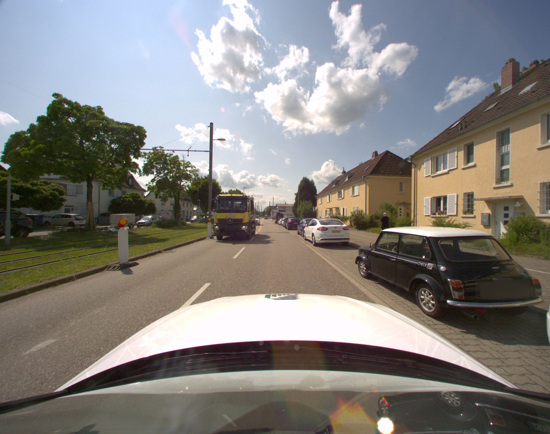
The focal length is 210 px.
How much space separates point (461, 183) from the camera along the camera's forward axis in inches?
496

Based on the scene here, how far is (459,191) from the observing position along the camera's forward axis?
12.7 m

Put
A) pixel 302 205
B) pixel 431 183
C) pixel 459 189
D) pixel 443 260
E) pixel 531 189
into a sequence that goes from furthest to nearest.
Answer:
pixel 302 205 → pixel 431 183 → pixel 459 189 → pixel 531 189 → pixel 443 260

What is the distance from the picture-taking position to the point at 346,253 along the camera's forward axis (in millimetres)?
8467

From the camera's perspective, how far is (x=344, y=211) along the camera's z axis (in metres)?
31.8

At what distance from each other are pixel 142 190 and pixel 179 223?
58.4 feet

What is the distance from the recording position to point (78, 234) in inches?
604

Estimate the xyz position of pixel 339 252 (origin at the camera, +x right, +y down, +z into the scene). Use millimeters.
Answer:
(2544, 1545, 8669)

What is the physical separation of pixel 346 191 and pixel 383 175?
7.19 meters

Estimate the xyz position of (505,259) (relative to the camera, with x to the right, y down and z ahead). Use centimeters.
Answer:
(314, 60, 286)

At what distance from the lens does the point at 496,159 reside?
10665 mm

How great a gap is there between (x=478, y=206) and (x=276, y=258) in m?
12.1

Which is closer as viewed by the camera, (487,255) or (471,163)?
(487,255)

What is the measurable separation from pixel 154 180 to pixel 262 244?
27623mm

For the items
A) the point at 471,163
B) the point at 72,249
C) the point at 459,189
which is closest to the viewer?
the point at 72,249

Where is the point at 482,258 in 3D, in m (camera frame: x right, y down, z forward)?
(3.00, 0.62, 3.03)

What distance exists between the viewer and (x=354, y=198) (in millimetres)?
28074

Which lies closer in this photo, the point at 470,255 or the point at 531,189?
the point at 470,255

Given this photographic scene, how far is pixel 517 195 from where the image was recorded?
31.1ft

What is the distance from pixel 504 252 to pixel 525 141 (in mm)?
10717

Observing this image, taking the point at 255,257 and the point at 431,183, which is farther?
the point at 431,183

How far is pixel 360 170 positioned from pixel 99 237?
101 ft

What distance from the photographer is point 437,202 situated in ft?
48.6
